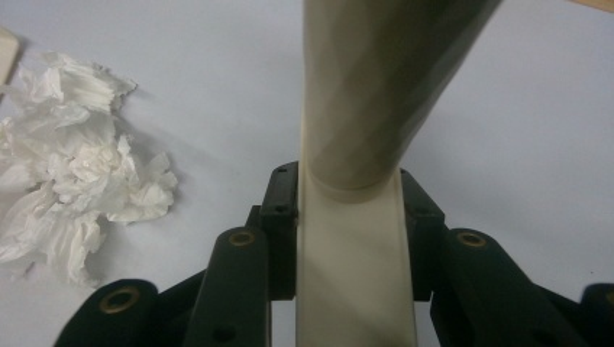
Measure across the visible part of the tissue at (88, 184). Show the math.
True span ≈ 12.8 cm
Opposite edges: (88, 64), (88, 285)
Apparent span = 285 - 64 = 221 px
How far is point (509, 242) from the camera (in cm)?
16.0
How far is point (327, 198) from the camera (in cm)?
8.4
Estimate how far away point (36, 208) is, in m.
0.158
